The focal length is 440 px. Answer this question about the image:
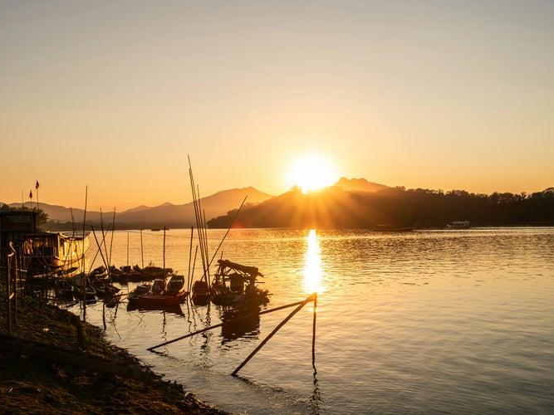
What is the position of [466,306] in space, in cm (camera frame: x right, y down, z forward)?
(2105, 1105, 4935)

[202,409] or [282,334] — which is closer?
[202,409]

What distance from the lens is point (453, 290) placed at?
2387 inches

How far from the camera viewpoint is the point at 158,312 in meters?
50.4

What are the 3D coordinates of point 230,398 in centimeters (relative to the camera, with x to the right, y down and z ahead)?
(-243, 1003, 2325)

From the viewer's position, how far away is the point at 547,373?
26.9 m

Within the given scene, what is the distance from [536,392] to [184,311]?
3617 cm

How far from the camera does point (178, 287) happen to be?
55.9 m

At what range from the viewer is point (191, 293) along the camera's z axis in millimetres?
63133

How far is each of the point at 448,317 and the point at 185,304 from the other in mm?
30790

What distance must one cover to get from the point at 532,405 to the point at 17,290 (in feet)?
127

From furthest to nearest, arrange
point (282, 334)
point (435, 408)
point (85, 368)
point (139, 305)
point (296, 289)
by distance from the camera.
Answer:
point (296, 289)
point (139, 305)
point (282, 334)
point (435, 408)
point (85, 368)

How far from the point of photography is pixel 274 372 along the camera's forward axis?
27.8 meters

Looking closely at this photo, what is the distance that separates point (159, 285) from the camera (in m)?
57.9

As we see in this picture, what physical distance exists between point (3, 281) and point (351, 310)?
114 ft

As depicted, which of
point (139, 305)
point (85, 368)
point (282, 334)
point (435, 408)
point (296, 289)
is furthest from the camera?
point (296, 289)

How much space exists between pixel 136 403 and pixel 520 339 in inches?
1180

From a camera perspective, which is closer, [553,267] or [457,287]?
[457,287]

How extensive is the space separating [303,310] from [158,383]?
27587 millimetres

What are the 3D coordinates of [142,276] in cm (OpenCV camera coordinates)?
(-2389, 1234, 7889)

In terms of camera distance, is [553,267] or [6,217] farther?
[553,267]

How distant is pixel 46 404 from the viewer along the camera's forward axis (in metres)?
15.2

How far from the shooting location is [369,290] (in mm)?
63296
